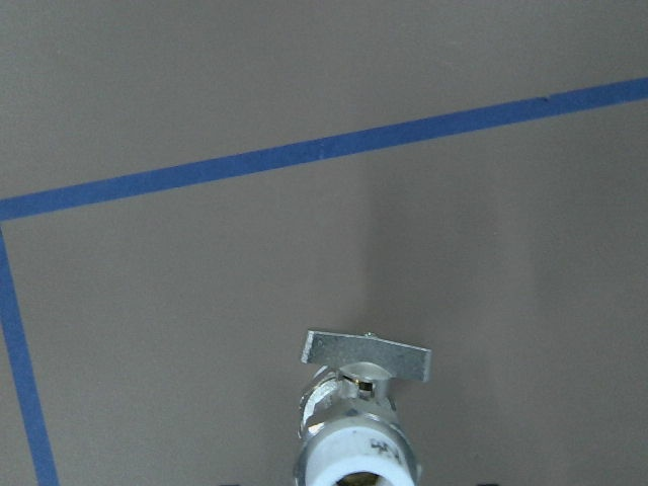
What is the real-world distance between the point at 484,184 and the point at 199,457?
19.1 centimetres

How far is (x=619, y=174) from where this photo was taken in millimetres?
225

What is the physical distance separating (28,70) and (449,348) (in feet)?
0.779

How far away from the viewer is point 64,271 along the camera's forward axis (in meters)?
0.223

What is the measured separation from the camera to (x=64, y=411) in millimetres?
227

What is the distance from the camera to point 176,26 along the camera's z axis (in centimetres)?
21.6

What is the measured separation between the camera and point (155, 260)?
22.3 centimetres

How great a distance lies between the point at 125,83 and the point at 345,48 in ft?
0.340

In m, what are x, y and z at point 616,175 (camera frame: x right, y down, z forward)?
(0.140, -0.033, 0.225)

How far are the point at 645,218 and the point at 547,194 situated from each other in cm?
5.0

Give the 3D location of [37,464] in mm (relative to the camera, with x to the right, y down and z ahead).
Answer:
(-140, 107, 228)

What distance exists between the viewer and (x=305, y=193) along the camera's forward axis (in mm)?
223

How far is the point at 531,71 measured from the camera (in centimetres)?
22.1

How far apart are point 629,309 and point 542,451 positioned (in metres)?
0.082

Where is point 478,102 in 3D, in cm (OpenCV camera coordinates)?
(7.3, -6.7, 22.1)

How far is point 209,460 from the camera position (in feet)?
0.754

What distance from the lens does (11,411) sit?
226 millimetres

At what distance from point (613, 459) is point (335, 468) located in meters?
0.178
